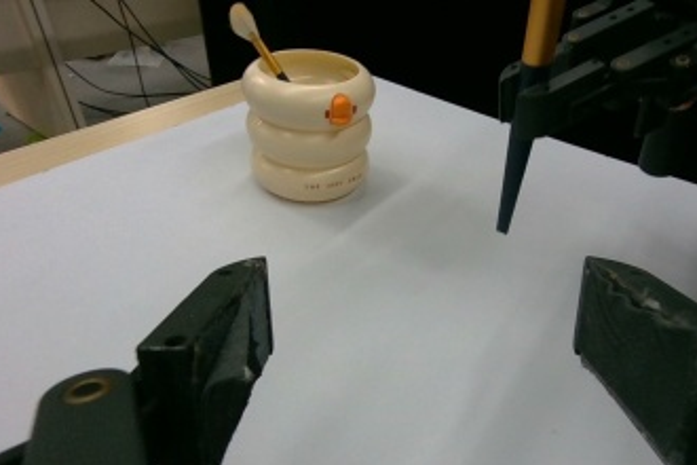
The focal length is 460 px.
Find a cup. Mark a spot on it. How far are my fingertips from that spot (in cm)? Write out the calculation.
Where the fingertips would meet: at (427, 284), depth: about 11.4 cm
Cup: at (309, 127), depth: about 33.7 cm
Forward = object depth - fingertip depth = 33.7 - 11.4 = 22.3 cm
Right of the fingertips: about -6.8 cm
Down from the fingertips: about -10.0 cm
Total distance = sqrt(forward^2 + right^2 + down^2) = sqrt(22.3^2 + (-6.8)^2 + (-10.0)^2) = 25.4 cm
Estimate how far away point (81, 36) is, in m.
1.396
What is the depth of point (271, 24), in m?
1.152
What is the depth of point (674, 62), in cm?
19.1
